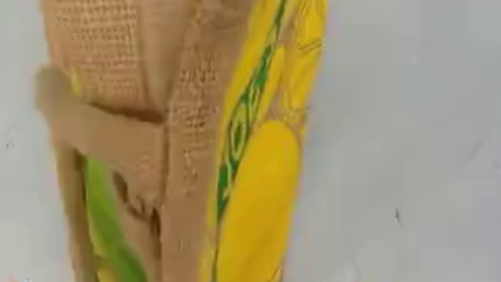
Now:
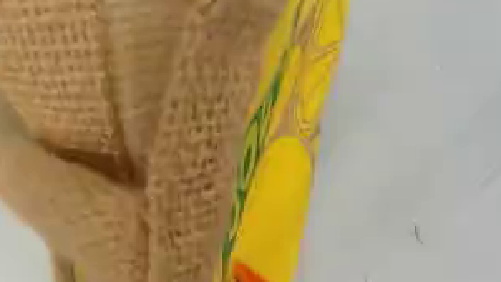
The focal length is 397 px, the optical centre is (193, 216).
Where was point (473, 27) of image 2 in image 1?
[446, 27]
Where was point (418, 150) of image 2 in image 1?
[399, 138]
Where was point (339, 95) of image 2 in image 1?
[326, 88]
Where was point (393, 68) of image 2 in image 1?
[375, 64]
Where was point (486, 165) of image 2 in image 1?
[461, 152]
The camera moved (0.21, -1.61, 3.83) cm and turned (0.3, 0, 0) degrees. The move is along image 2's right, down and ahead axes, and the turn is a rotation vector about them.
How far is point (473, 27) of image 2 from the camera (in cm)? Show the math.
Same point in image 1: (446, 27)
Lens distortion: small
Corrected for the turn = (446, 27) rotated by (-0.3, 0, 0) degrees = (445, 30)
Parallax in x = 445 − 473 = -28 px
Pixels from centre = 445 − 193 = 252 px
Depth = (focal length × move right − pixels from centre × move ahead) ÷ parallax = (397 × 0.21 − 252 × 3.83) ÷ (-28) = (83.37 − 965.16) ÷ (-28) = -881.79 ÷ (-28) = 31.5 cm
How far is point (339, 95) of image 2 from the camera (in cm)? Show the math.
Same point in image 1: (326, 88)
Lens distortion: small
Corrected for the turn = (326, 88) rotated by (-0.3, 0, 0) degrees = (326, 90)
Parallax in x = 326 − 339 = -13 px
Pixels from centre = 326 − 193 = 133 px
Depth = (focal length × move right − pixels from centre × move ahead) ÷ parallax = (397 × 0.21 − 133 × 3.83) ÷ (-13) = (83.37 − 509.39) ÷ (-13) = -426.02 ÷ (-13) = 32.8 cm
